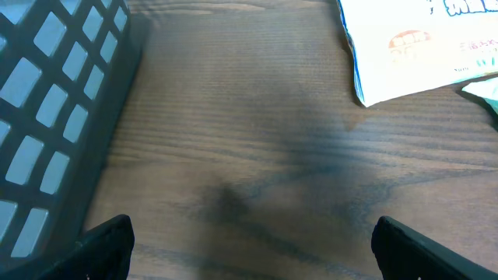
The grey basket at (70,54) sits 16.0 centimetres from the gripper's fingertips.
